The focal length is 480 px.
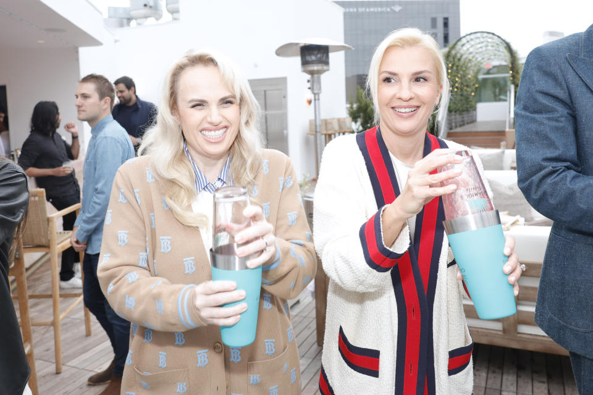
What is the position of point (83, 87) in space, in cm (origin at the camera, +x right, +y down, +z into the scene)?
(-134, -70, 300)

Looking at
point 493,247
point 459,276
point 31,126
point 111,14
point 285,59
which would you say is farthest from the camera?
point 111,14

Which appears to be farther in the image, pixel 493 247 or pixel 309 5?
pixel 309 5

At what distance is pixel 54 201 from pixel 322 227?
4625mm

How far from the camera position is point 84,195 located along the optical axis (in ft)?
9.37

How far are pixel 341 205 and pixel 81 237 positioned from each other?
2162mm

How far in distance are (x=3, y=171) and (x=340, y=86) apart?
1530cm

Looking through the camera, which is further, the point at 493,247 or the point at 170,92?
the point at 170,92

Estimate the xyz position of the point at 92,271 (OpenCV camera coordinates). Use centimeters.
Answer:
(-122, 45, 285)

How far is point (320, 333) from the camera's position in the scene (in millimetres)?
3252

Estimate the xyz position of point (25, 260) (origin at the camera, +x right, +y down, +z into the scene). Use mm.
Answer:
(-2944, 688, 5164)

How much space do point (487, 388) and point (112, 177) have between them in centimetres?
244

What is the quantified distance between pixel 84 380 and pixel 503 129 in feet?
45.8

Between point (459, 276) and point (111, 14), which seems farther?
point (111, 14)

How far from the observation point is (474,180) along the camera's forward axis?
85 cm

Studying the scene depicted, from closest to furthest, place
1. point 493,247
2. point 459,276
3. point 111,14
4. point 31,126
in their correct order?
point 493,247
point 459,276
point 31,126
point 111,14

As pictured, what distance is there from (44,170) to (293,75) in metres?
8.43

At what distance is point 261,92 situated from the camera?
1280cm

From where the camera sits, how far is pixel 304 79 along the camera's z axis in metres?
12.6

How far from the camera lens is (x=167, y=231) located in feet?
3.70

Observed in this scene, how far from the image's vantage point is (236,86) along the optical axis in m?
1.15

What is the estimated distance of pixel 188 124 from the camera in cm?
114

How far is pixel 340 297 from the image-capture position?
1.21 m
